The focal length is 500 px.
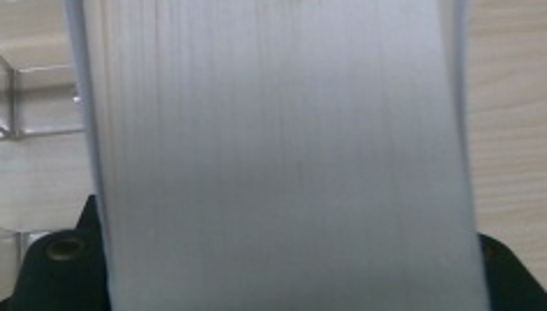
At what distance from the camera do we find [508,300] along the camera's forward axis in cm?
7.9

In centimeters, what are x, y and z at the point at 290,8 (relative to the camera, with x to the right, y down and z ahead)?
(0.2, -1.9, 6.4)

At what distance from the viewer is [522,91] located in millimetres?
345

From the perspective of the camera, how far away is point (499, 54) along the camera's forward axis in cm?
34.7

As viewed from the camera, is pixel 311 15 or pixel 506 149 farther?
pixel 506 149

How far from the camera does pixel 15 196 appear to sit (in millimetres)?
268

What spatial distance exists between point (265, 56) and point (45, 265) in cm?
4.8

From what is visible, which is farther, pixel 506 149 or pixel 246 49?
pixel 506 149

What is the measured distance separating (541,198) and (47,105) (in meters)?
0.302

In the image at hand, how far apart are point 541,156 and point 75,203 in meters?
0.284

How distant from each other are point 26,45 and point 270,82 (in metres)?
0.273

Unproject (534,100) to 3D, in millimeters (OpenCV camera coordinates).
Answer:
(162, -35, 345)

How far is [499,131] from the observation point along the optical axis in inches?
13.24

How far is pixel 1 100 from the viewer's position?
0.267 metres

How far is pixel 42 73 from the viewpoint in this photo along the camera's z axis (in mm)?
284

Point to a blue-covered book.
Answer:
(274, 135)

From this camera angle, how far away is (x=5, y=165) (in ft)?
0.886
